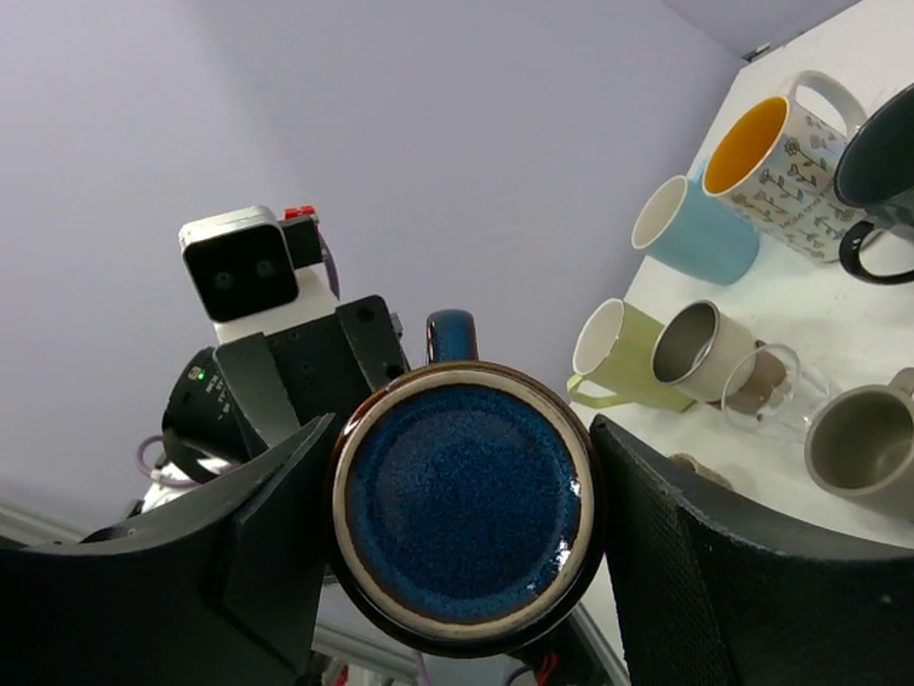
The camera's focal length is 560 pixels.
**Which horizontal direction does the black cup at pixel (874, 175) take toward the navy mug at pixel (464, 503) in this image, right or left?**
Left.

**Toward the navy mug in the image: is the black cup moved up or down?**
Down.

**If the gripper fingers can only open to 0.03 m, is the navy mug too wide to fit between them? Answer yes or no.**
Yes.

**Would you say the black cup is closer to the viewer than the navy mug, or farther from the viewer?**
Farther.

